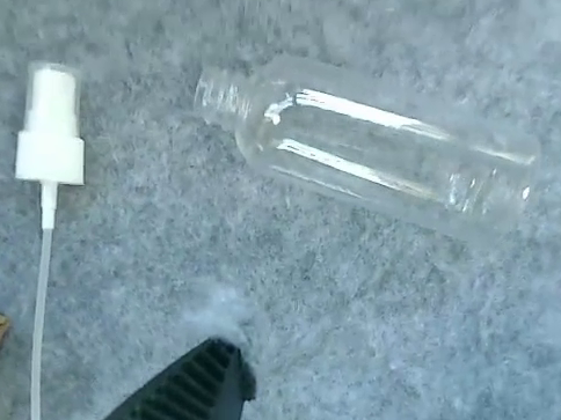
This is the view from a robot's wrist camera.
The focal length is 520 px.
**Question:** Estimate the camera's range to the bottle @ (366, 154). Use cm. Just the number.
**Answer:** 19.8

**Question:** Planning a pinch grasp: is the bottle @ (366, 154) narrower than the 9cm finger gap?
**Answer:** yes

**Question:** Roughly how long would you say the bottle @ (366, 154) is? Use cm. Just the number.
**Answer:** 13.1

